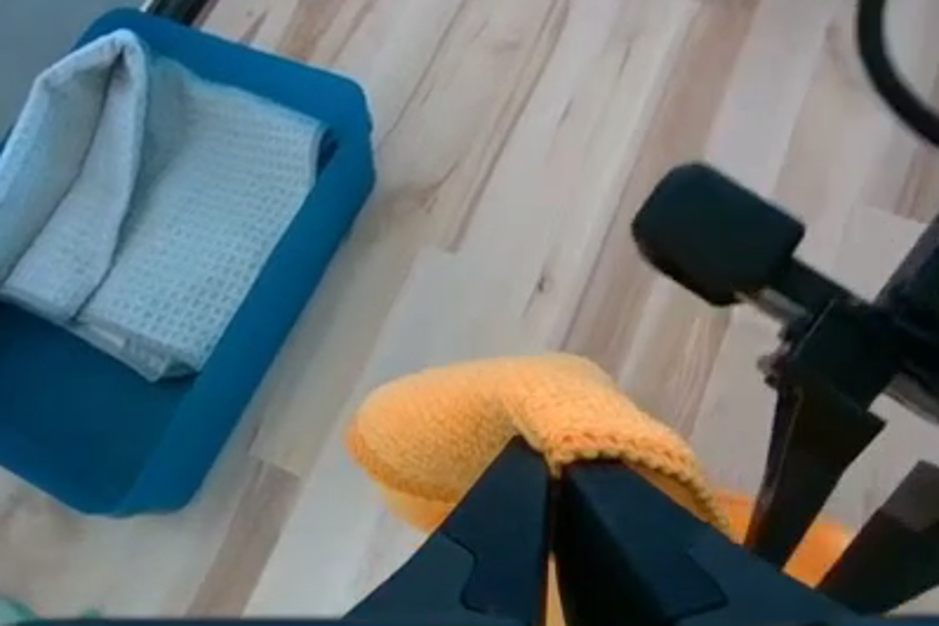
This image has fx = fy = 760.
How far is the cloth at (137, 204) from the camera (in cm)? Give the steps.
Physical size ≈ 16.8 cm
Edge pixels: (75, 330), (200, 77)
Apparent size = √((200 - 75)² + (330 - 77)²) = 282 px
Distance from the camera = focal length · physical size / apparent size = 760 · 16.8 / 282 = 45.3 cm
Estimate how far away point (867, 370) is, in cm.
19.2
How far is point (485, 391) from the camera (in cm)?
11.4
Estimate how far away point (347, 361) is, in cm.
42.1
